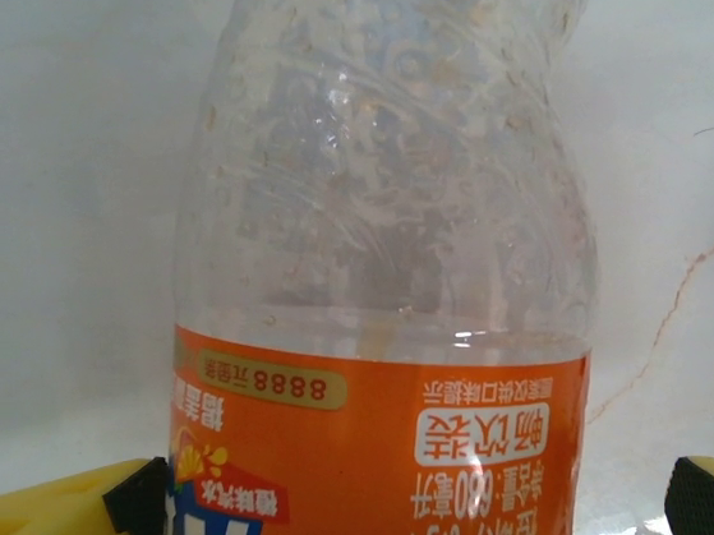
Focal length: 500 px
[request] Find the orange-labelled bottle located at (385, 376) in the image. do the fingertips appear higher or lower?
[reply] lower
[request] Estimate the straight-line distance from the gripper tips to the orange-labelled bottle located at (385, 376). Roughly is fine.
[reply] around 4 cm
